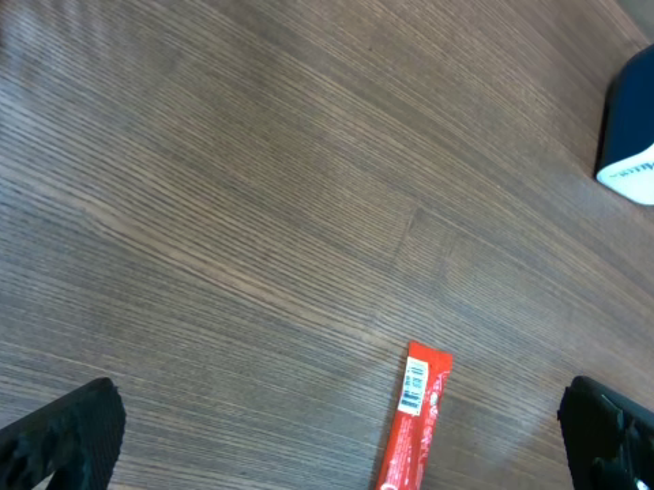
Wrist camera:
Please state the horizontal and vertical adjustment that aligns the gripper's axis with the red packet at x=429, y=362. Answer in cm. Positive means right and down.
5.5, 12.0
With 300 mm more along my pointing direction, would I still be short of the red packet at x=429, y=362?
No
